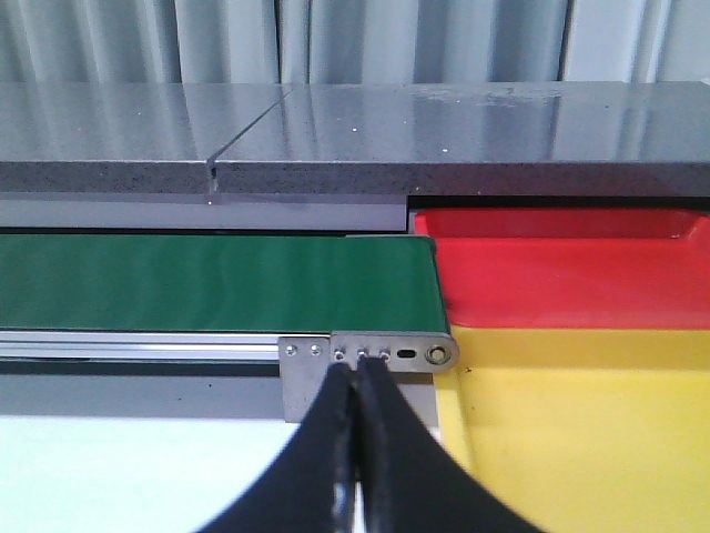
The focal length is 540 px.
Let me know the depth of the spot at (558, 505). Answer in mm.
The depth is 306 mm.
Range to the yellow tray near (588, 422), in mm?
362 mm, roughly.
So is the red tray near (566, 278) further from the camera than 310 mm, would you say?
yes
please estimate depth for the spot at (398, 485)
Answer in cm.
Depth: 7.0 cm.
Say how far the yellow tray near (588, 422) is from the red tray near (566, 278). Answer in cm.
Straight line: 20.8 cm.
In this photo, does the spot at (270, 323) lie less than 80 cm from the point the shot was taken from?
yes
